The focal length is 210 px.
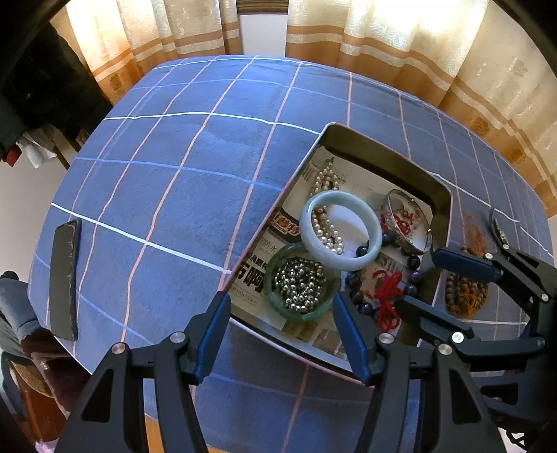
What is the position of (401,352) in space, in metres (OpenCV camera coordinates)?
(0.046, 0.043, 0.064)

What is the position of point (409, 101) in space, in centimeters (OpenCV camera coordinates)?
(22.7, -24.4, 26.9)

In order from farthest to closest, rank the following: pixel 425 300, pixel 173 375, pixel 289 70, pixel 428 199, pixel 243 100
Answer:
1. pixel 289 70
2. pixel 243 100
3. pixel 428 199
4. pixel 425 300
5. pixel 173 375

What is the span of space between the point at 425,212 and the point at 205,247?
0.234m

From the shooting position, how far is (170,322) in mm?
163

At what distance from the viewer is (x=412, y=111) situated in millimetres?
262

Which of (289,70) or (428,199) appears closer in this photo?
(428,199)

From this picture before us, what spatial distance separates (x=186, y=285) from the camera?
6.87 inches

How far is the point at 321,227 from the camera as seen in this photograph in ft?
0.602

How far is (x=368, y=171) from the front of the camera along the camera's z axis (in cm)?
21.5

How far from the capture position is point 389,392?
47 mm

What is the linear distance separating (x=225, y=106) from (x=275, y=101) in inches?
2.76

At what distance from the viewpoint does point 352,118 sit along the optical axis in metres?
0.247

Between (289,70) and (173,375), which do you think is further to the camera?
(289,70)

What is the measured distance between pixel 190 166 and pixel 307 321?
196 mm

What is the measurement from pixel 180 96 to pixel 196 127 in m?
0.102

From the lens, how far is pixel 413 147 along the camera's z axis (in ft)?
0.780

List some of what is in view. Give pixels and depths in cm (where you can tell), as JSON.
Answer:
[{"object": "checked bench", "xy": [167, 195], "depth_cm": 20.2}, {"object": "brown bead string", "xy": [465, 291]}]
